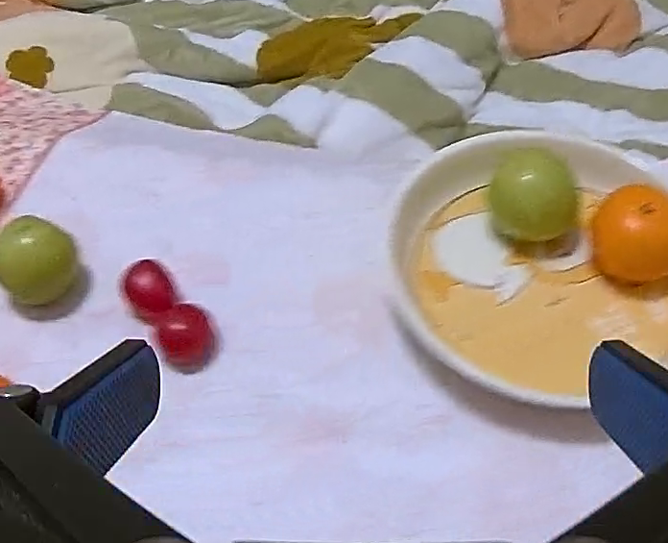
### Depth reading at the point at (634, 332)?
14.7 inches.

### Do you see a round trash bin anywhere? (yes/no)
No.

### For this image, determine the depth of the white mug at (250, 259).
White mug not found.

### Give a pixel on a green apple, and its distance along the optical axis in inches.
(532, 194), 15.4 inches

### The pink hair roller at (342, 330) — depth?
Not in view.

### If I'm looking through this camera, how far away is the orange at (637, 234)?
14.5 inches.

